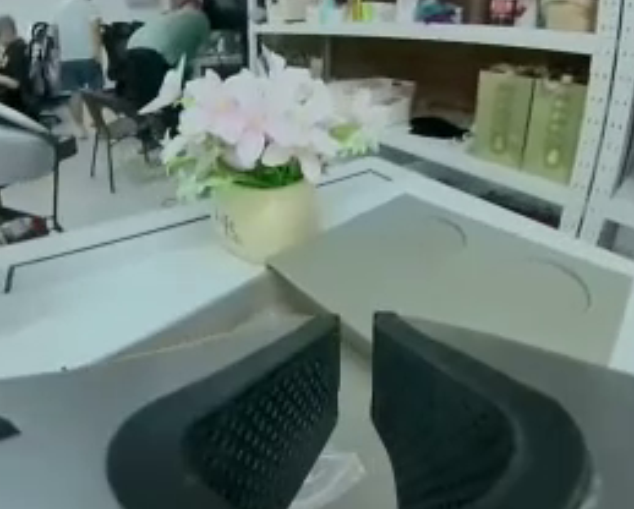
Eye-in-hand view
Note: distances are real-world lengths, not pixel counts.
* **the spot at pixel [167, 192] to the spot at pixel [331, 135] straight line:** 232.8 cm.
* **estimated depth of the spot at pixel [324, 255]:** 30.3 cm.
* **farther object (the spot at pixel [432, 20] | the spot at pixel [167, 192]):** The spot at pixel [167, 192].
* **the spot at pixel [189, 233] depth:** 43.1 cm.
